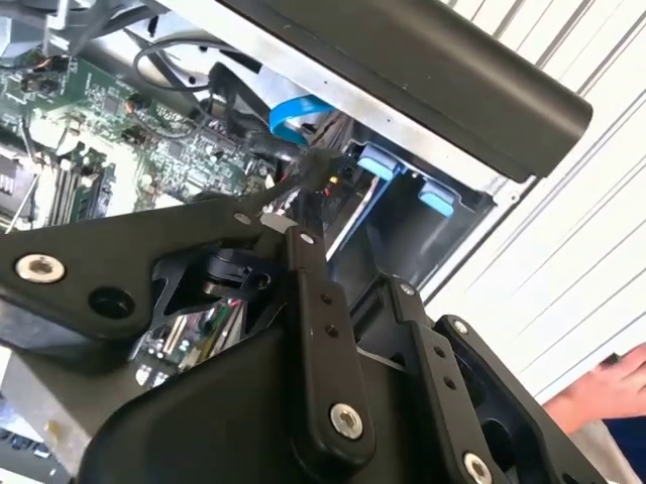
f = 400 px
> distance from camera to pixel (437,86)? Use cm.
14.7 centimeters.
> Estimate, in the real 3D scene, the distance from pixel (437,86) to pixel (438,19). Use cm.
2.2 centimeters.
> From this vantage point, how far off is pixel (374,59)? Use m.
0.145 meters.
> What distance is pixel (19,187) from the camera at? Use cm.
36.6 centimeters.
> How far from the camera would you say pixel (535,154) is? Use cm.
15.4 centimeters.
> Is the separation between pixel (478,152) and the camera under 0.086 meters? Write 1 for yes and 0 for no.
0
